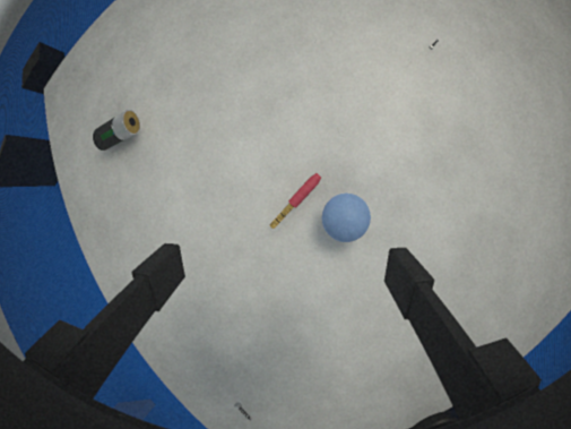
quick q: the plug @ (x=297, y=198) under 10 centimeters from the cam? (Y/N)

N

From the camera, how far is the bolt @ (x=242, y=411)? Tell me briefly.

The depth is 27.6 centimeters.

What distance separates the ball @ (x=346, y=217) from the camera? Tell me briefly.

Roughly 19.3 centimeters.

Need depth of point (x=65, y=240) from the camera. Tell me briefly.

117.3 centimeters or so.

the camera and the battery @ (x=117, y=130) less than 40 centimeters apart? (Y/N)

Y

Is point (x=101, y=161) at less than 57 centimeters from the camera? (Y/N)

Y

